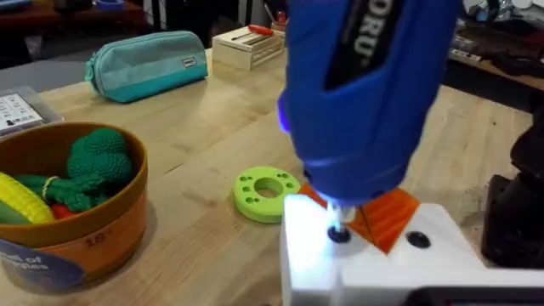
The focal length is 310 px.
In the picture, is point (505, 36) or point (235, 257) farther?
point (505, 36)

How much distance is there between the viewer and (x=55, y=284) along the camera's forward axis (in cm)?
25.9

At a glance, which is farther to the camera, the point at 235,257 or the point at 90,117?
the point at 90,117

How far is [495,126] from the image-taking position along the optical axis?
0.637m

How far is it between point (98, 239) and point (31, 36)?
131.2cm

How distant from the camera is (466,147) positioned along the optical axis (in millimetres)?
554

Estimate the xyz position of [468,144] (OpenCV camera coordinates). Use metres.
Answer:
(0.365, -0.022, 0.566)

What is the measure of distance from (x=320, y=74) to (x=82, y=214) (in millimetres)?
215

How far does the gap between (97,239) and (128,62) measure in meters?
0.352

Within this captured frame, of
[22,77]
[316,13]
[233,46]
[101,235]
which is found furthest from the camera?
[22,77]

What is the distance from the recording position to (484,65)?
3.665 feet

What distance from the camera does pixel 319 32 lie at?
76mm

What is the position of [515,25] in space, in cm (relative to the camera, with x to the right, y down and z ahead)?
(114.1, -60.8, 143.5)

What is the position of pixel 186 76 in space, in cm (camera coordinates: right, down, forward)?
(-15.8, -15.0, 58.8)

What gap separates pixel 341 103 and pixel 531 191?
0.402m

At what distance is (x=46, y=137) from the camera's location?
11.82 inches

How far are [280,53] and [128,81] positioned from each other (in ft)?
1.360

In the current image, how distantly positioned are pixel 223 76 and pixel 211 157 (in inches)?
10.73

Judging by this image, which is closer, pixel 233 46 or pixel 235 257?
pixel 235 257

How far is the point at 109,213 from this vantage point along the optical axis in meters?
0.240

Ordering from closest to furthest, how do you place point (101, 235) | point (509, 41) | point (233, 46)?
point (101, 235)
point (233, 46)
point (509, 41)

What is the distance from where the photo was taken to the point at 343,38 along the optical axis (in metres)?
0.074

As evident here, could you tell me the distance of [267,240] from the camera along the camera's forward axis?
0.341 m
